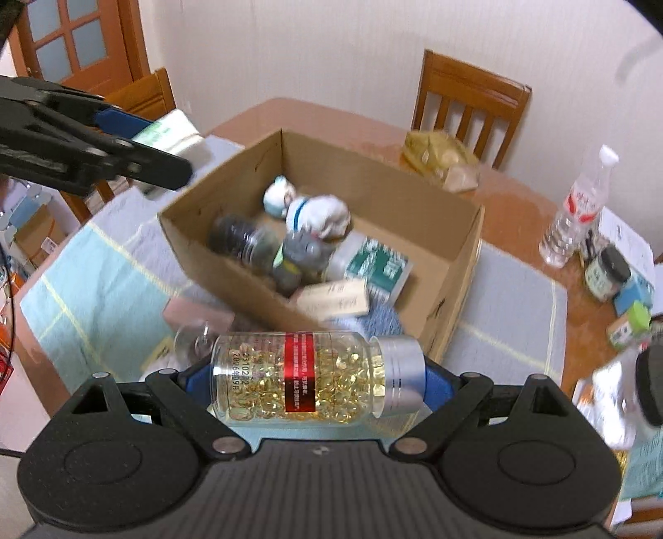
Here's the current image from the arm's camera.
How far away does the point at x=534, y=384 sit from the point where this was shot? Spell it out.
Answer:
seven centimetres
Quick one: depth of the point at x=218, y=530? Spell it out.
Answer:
three centimetres
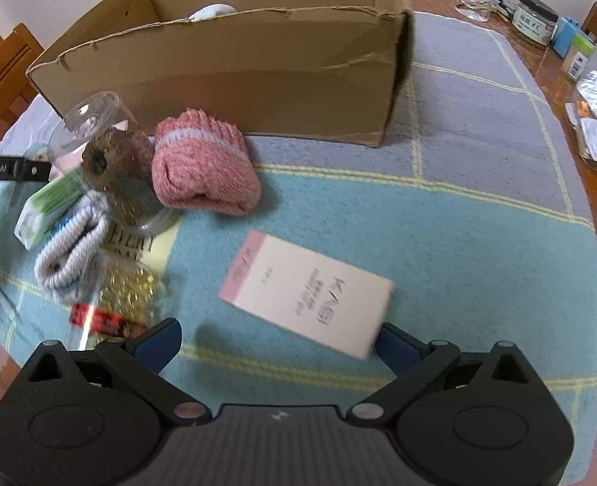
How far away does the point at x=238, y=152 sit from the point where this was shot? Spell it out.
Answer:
seventeen centimetres
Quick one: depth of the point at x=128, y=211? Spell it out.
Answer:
sixteen centimetres
